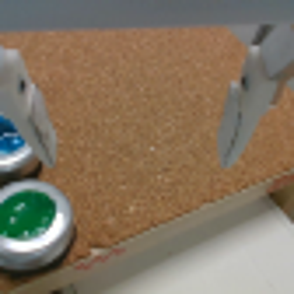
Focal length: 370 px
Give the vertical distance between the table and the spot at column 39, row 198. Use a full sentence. The spot at column 39, row 198 is 39 mm above the table.
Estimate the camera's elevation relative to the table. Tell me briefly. The camera is 289 mm above the table.
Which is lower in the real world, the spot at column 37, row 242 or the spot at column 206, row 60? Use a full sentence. Of the spot at column 37, row 242 and the spot at column 206, row 60, the spot at column 206, row 60 is lower.
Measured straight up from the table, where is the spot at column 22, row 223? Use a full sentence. Relative to the table, the height of the spot at column 22, row 223 is 39 mm.
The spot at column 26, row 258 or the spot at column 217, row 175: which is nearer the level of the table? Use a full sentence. The one that's lower is the spot at column 217, row 175.
